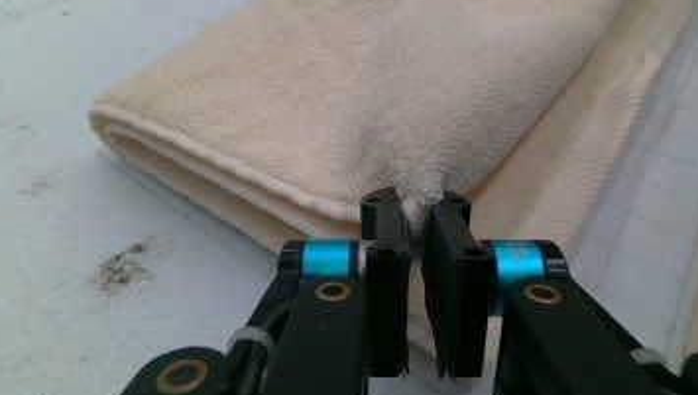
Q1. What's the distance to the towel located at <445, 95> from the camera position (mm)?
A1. It's roughly 154 mm from the lens.

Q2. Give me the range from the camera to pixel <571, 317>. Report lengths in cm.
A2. It's roughly 6.2 cm from the lens.

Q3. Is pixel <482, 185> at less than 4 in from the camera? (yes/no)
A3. No

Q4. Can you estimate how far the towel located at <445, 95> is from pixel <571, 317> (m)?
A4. roughly 0.107 m

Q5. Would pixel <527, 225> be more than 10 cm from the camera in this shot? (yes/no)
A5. Yes

